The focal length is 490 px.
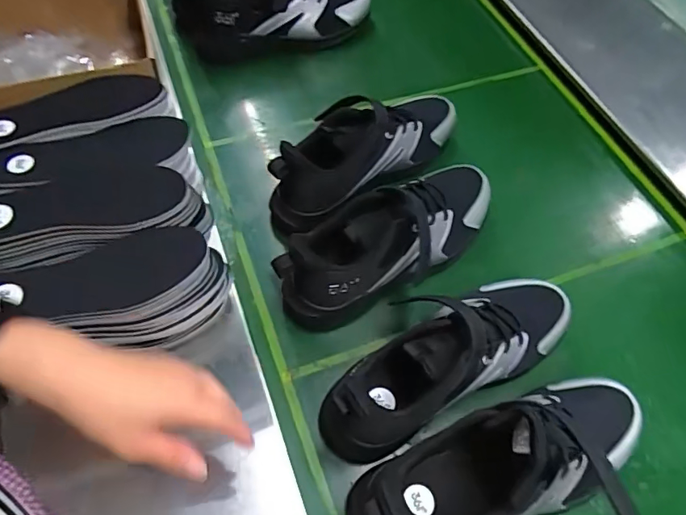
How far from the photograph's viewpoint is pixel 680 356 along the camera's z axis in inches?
21.74

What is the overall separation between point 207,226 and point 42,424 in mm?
325

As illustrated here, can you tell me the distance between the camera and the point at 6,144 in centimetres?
48.9

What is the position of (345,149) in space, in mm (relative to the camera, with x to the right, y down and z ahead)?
(2, -118, 533)

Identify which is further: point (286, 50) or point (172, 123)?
point (286, 50)

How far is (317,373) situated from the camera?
0.518 meters

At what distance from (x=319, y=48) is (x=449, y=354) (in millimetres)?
555

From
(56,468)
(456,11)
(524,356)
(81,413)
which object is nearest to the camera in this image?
(81,413)

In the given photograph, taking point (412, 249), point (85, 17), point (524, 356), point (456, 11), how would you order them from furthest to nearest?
point (456, 11) > point (85, 17) > point (412, 249) > point (524, 356)

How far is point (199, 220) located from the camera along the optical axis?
18.99 inches

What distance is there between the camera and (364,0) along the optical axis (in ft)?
2.531

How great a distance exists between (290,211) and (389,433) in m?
0.273

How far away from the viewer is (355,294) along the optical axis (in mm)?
505

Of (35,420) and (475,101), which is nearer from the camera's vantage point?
(35,420)

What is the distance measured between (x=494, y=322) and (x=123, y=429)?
33.3 cm

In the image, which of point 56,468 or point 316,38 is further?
point 316,38

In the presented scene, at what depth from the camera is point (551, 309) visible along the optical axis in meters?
0.504

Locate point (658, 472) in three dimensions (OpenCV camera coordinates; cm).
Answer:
(30.7, 20.9, 47.4)

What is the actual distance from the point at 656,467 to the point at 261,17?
73.1cm

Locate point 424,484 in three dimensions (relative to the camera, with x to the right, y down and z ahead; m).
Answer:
(0.073, 0.203, 0.435)

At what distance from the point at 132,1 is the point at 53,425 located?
1.798ft

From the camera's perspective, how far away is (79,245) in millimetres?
451

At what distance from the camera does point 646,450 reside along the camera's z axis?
484 millimetres
